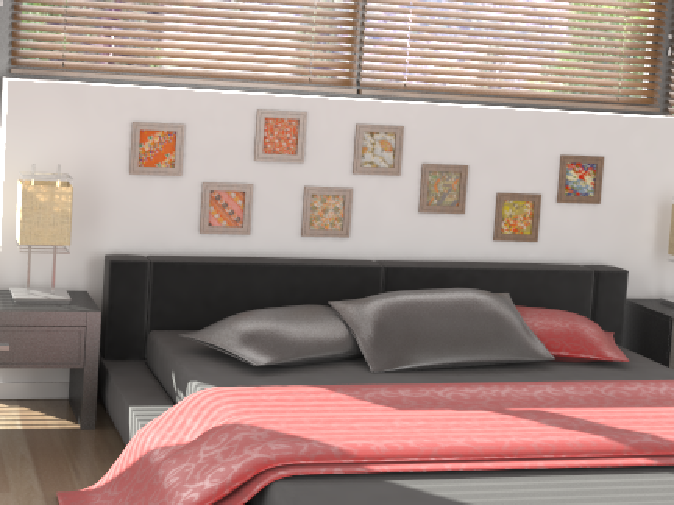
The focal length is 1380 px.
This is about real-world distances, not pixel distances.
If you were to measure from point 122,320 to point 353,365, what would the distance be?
0.93 metres

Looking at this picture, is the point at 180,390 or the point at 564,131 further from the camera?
the point at 564,131

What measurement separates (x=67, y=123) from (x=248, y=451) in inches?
78.9

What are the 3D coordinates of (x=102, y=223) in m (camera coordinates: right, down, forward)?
(-0.89, -0.11, 5.25)

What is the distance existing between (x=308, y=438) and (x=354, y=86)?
2.43 metres

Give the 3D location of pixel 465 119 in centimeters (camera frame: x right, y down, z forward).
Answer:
(52, -55, 563)

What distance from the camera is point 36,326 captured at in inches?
189

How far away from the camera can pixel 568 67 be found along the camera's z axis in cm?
610

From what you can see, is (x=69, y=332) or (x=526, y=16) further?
(x=526, y=16)

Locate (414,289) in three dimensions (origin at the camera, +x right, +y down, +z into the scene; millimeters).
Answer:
(304, 143, 5470)

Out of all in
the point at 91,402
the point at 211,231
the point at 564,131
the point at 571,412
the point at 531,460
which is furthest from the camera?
the point at 564,131

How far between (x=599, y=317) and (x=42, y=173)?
7.67 ft

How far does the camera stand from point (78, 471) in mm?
4430

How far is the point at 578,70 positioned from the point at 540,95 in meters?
0.22

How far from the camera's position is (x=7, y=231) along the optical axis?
16.9 ft

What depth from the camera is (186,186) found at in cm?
533

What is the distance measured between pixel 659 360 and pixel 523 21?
155 cm

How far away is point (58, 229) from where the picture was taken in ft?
16.1

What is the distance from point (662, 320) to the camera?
563cm

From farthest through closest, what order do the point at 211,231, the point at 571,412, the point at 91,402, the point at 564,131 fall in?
the point at 564,131 → the point at 211,231 → the point at 91,402 → the point at 571,412

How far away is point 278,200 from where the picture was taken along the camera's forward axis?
544 centimetres

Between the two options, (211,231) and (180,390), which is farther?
(211,231)

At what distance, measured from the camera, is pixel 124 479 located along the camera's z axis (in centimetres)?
405
